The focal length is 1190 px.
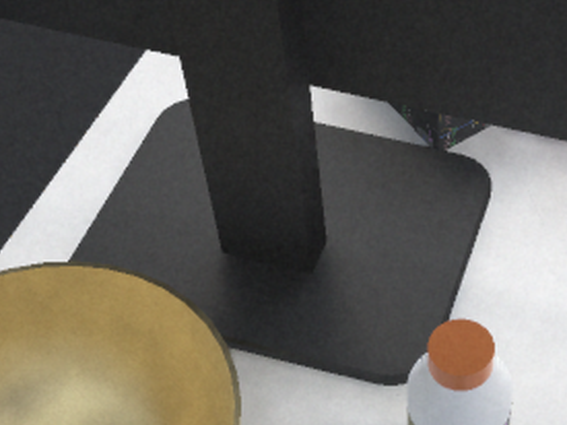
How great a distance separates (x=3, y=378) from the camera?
650 mm

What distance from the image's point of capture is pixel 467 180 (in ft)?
2.386

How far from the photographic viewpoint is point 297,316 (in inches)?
26.62

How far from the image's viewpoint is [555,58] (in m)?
0.534

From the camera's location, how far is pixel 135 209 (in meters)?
0.737

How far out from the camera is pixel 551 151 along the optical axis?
749 mm

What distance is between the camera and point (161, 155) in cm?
76.3
